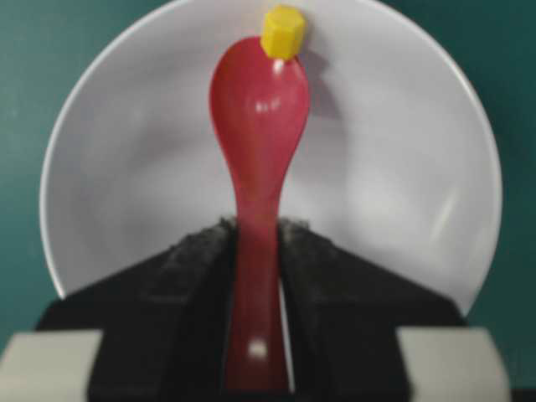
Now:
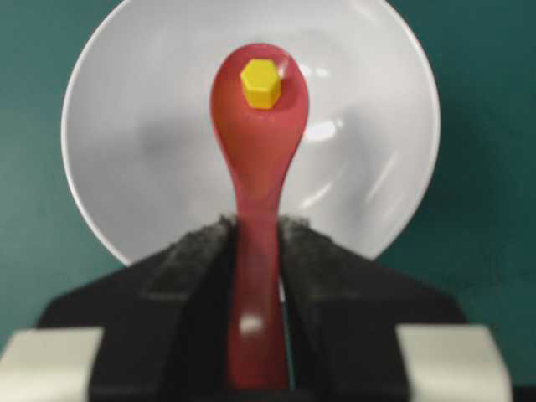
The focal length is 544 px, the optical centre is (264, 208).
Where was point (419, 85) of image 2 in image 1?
[469, 188]
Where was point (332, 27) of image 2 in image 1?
[374, 74]
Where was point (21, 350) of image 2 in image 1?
on the gripper
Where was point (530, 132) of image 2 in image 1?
out of view
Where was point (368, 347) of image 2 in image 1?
on the gripper
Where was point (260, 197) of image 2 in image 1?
moved
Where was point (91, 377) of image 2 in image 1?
on the gripper
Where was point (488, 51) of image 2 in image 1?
out of view
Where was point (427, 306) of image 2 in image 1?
on the gripper
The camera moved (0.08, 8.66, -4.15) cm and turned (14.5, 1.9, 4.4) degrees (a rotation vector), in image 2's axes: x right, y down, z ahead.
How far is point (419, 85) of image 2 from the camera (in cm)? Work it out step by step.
Match in image 1: (469, 188)
Lens distortion: small
With the camera's turn undone = (469, 188) rotated by (-14.5, -1.9, -4.4) degrees = (456, 311)
Disparity in y = 311 - 85 = 226 px
Pixels from centre = 311 - 208 = 103 px
Depth = (focal length * move down - pixels from centre * move ahead) / disparity = (544 * 8.66 - 103 * (-4.15)) / 226 = (4711.04 - (-427.45)) / 226 = 5138.49 / 226 = 22.7 cm
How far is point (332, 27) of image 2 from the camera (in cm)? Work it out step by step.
Match in image 1: (374, 74)
Lens distortion: small
With the camera's turn undone = (374, 74) rotated by (-14.5, -1.9, -4.4) degrees = (347, 208)
Disparity in y = 208 - 27 = 181 px
Pixels from centre = 208 - 208 = 0 px
Depth = (focal length * move down - pixels from centre * move ahead) / disparity = (544 * 8.66 - 0 * (-4.15)) / 181 = (4711.04 - 0) / 181 = 4711.04 / 181 = 26.0 cm
